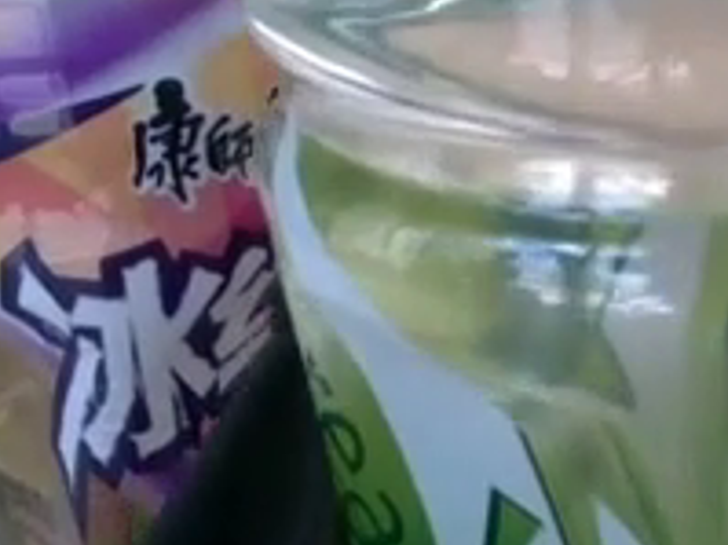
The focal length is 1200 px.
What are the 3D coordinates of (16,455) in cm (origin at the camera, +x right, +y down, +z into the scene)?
(-3.9, 2.2, 15.0)

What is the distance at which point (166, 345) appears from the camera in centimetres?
13.7

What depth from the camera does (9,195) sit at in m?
0.13

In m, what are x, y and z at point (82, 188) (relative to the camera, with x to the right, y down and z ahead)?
(-0.027, -0.008, 0.127)

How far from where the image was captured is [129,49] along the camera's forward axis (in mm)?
122

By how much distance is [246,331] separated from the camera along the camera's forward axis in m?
0.14

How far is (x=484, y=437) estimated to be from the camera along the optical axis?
0.08 meters

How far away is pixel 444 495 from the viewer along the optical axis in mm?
82

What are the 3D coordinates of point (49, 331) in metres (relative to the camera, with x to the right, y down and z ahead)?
(-0.032, 0.006, 0.135)

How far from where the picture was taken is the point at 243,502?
0.10 meters

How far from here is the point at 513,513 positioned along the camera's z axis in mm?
79

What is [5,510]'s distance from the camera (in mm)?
161
